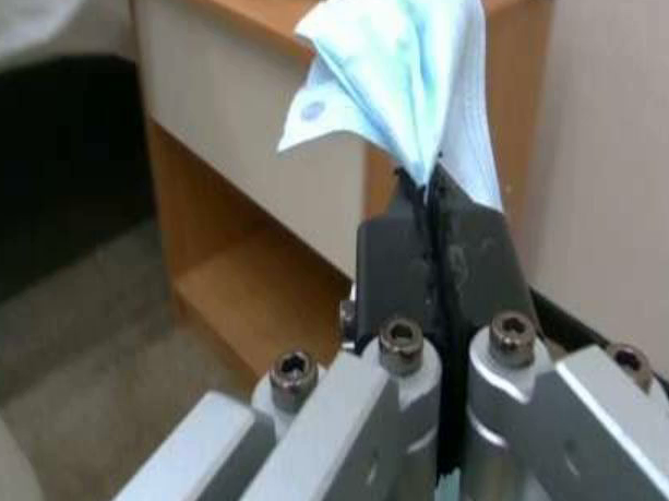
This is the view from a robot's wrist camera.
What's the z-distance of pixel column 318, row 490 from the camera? 6.6 centimeters
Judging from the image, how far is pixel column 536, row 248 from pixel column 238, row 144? 49.0 centimeters
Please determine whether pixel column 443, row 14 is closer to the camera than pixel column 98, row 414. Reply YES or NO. YES
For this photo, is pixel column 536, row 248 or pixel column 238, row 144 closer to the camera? pixel column 238, row 144
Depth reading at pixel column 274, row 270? 82.9 centimeters
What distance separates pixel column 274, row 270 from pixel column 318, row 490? 76.8 centimeters
